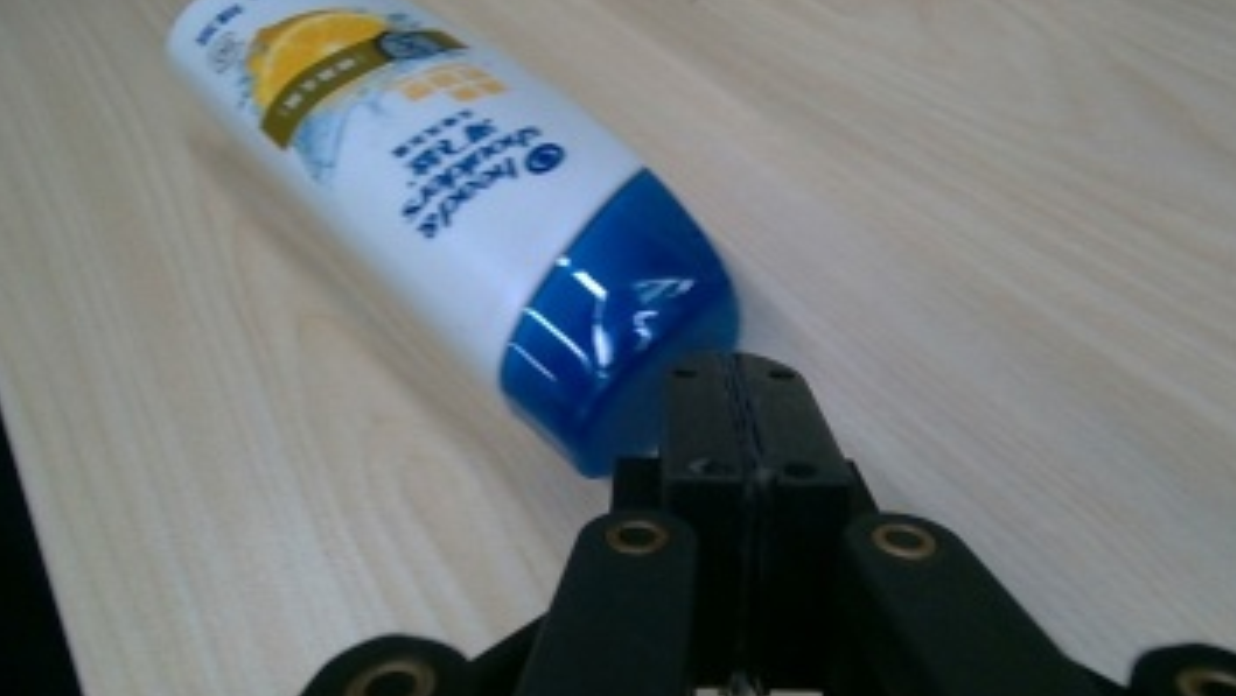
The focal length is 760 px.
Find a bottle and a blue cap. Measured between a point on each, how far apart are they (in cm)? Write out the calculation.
Bottle: pixel (523, 236), depth ≈ 13.6 cm
Blue cap: pixel (632, 306), depth ≈ 13.0 cm
Difference in the image plane ≈ 2.4 cm
Depth difference = 13.6 − 13.0 = 0.6 cm
Distance = √(difference in the image plane² + depth difference²) = √(2.4² + 0.6²) = 2.5 cm
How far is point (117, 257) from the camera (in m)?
0.200
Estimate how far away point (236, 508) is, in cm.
15.6
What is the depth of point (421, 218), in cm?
14.3
